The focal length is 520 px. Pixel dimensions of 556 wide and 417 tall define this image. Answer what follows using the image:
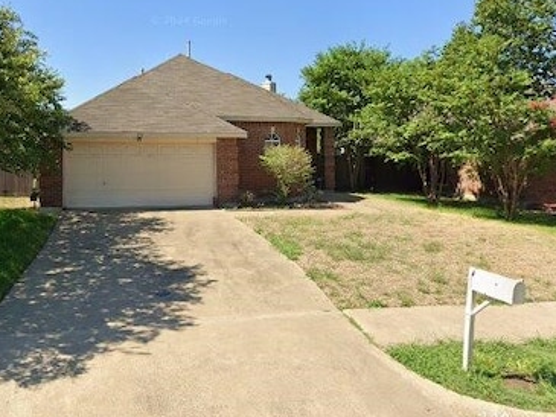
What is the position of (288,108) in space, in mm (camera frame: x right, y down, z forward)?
(358, -3735, 19556)

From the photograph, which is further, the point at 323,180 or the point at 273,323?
the point at 323,180

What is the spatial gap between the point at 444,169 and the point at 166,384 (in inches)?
871

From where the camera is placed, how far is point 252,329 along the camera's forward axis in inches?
254

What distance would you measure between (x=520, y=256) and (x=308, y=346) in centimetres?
651

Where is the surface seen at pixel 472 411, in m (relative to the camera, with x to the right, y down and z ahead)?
(1.56, 1.65, 4.88)

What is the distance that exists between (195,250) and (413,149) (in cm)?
1304

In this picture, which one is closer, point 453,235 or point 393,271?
point 393,271

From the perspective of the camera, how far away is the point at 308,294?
793 centimetres

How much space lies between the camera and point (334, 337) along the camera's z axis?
6.35m

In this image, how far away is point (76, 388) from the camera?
15.5 ft

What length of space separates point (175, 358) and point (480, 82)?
14111mm

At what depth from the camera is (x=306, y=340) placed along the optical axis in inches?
244

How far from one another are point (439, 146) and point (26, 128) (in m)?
13.1

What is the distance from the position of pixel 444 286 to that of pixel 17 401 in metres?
6.34

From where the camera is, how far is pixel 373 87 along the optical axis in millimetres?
21694

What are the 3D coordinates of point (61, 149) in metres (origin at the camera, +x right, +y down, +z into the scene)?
(-6.41, -1.71, 14.72)

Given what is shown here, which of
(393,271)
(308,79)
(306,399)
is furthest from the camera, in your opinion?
(308,79)

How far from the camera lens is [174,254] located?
1000 centimetres

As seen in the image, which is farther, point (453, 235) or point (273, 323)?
point (453, 235)

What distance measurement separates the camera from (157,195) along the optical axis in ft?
52.7

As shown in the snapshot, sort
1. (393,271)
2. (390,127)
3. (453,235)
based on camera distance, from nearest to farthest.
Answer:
(393,271) < (453,235) < (390,127)

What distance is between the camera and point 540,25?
2079 centimetres
